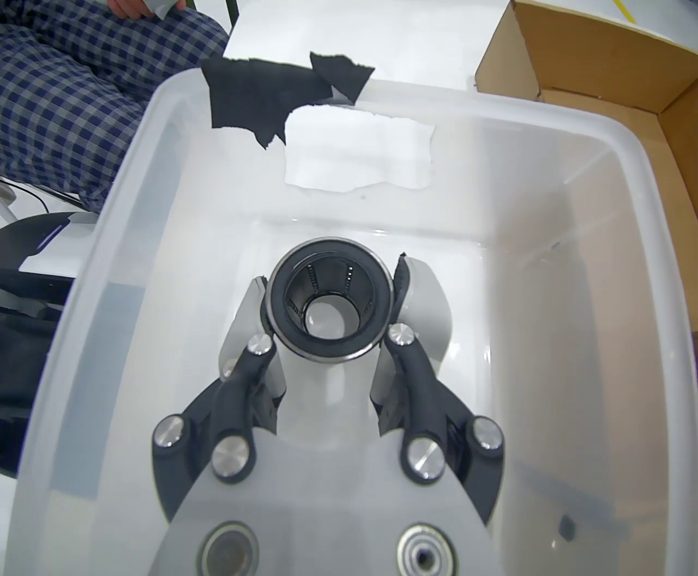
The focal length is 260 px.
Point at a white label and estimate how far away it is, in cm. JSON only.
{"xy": [359, 156], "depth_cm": 12.8}
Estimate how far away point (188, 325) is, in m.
0.152
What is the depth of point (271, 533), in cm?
4.6
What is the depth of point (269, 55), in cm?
24.6
